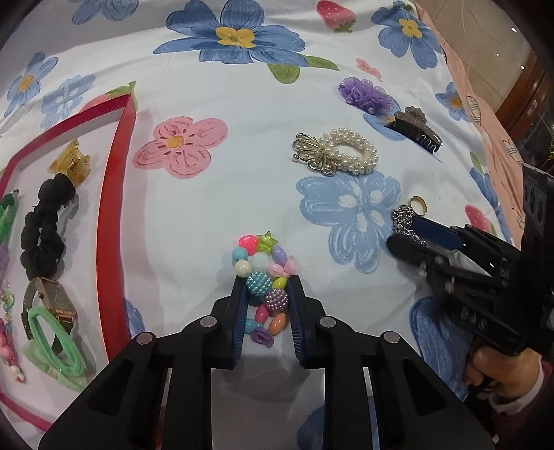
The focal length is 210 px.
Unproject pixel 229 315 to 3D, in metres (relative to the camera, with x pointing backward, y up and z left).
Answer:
(-0.084, -0.037, 0.016)

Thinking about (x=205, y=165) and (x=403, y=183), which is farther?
(x=403, y=183)

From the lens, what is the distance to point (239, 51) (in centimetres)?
25.8

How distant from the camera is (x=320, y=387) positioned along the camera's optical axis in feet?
0.300

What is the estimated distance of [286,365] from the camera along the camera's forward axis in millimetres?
98

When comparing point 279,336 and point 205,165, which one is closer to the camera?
point 279,336

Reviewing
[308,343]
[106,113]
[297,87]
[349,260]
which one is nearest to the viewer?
[308,343]

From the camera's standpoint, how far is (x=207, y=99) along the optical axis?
0.190m

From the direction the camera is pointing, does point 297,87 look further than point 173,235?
Yes

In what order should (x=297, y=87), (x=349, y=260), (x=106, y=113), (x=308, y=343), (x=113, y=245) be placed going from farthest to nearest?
(x=297, y=87), (x=106, y=113), (x=349, y=260), (x=113, y=245), (x=308, y=343)

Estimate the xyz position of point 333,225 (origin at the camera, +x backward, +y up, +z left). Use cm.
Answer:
(-14.8, 0.2, -4.8)

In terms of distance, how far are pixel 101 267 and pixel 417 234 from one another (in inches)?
9.29

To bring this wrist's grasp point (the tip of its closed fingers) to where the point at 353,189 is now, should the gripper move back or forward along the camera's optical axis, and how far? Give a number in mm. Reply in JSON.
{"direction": "forward", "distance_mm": 36}

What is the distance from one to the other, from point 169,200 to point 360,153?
0.178 m

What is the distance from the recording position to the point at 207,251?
0.125 m

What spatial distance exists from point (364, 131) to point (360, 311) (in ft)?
0.638

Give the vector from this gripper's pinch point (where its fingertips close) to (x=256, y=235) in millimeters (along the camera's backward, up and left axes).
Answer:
(-4, 30, 6)

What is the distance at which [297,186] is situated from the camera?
0.517 feet

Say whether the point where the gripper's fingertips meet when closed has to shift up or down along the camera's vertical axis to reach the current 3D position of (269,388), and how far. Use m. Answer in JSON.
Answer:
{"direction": "down", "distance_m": 0.051}

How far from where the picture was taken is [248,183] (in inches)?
6.00

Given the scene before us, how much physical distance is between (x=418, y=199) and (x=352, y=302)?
0.141m

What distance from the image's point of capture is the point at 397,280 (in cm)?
13.6

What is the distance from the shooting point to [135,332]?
9.3 cm

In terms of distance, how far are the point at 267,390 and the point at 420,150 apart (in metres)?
0.313

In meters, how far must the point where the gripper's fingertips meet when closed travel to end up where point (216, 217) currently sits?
0.053

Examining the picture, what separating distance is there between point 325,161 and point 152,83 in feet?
0.741

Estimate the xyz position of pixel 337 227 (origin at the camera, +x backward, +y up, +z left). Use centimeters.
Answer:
(-14.8, 0.0, -5.0)
